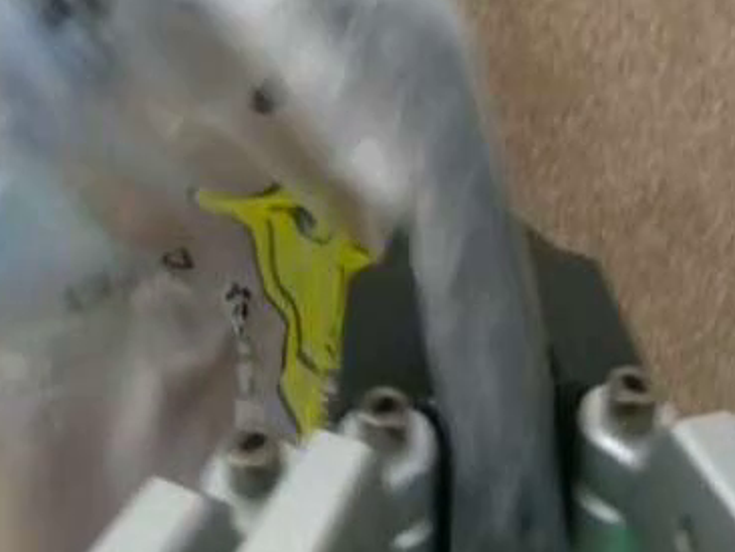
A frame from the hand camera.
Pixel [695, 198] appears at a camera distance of 30 centimetres.
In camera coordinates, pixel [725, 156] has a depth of 30 centimetres.
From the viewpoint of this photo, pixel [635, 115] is 32 centimetres away.
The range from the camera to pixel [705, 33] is 31 centimetres.
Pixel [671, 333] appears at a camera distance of 30 centimetres.
